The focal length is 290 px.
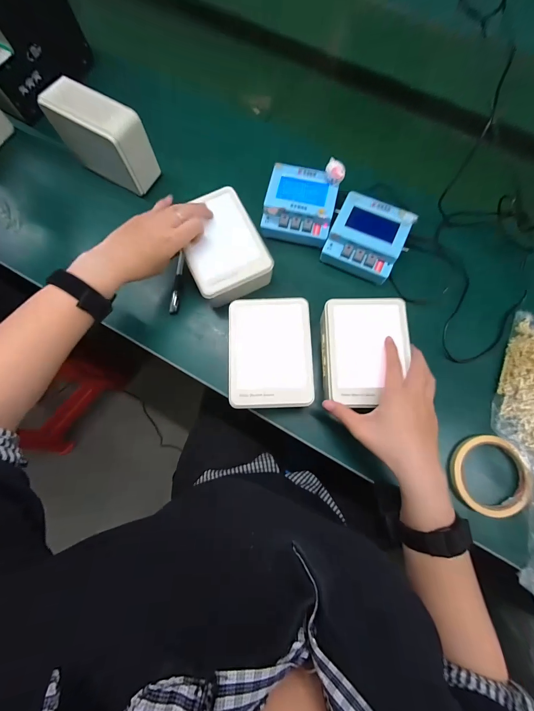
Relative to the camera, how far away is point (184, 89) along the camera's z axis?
55.9 centimetres

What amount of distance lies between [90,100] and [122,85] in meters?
0.163

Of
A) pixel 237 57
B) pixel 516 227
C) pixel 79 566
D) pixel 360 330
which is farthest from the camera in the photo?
pixel 237 57

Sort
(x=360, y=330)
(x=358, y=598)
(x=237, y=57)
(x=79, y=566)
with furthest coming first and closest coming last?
(x=237, y=57), (x=360, y=330), (x=358, y=598), (x=79, y=566)

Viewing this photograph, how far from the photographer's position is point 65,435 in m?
0.993

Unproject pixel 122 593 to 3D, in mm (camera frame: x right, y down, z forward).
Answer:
(-108, 178, 219)

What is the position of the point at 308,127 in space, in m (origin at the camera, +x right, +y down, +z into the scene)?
(0.086, -0.473, 0.606)

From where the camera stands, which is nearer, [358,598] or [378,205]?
[358,598]

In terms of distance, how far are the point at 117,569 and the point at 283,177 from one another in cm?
49.6

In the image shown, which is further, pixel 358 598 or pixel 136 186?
pixel 136 186

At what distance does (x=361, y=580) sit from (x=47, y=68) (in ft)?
2.796

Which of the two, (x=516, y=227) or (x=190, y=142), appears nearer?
(x=516, y=227)

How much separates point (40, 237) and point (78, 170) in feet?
0.436

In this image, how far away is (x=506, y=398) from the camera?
38.6 centimetres

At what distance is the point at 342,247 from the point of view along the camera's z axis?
42.1 centimetres

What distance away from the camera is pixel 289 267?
44.7cm

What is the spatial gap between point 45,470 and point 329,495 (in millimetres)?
945

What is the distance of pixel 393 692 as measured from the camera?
0.211 m

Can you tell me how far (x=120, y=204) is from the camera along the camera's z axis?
21.03 inches

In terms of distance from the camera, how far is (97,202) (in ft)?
1.721

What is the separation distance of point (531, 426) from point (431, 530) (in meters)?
0.203

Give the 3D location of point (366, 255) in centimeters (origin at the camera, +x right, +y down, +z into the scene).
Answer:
(14.1, -14.2, 41.6)

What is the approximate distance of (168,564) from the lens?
0.809 ft
